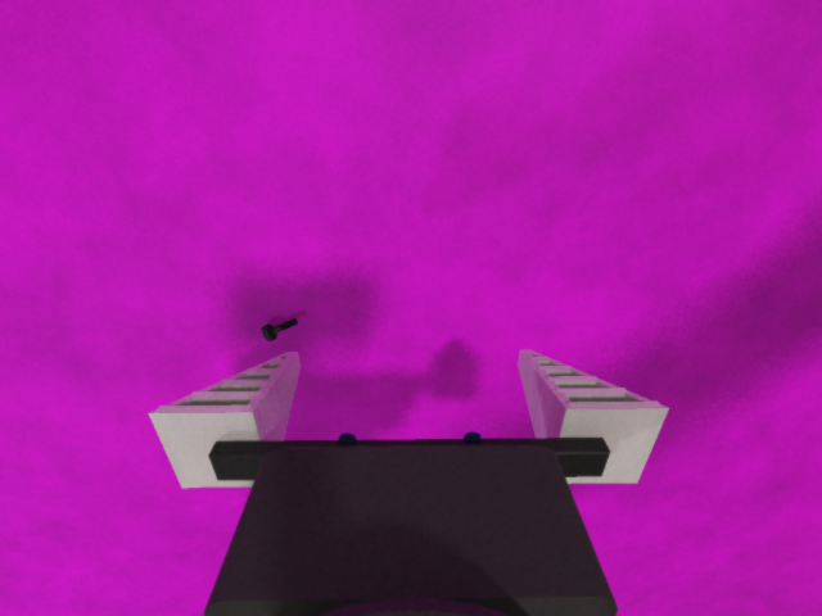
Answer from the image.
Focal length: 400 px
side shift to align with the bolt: 7 cm to the left
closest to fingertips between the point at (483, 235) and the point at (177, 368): The point at (483, 235)
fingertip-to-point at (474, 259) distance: 8 cm
